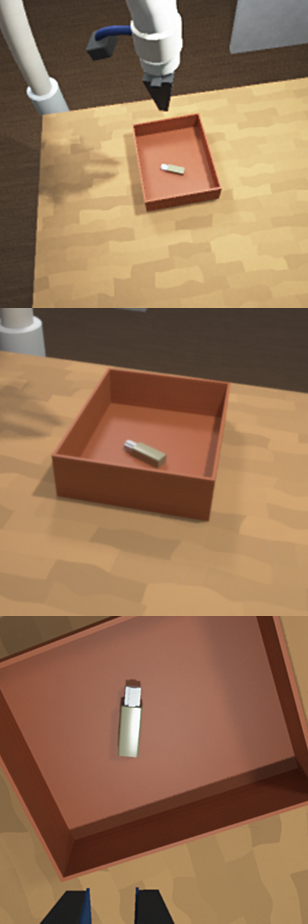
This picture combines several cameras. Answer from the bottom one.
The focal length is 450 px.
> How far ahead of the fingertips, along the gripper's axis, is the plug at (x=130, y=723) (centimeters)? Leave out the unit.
23.4
